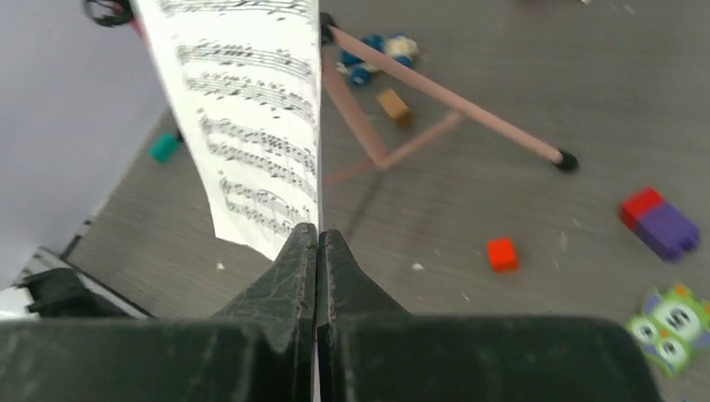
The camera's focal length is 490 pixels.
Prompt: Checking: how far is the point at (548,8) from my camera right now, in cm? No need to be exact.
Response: Its depth is about 67 centimetres.

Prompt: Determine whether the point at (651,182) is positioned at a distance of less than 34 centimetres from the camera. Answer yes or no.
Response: no

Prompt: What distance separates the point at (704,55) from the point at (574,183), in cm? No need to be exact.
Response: roughly 21 centimetres

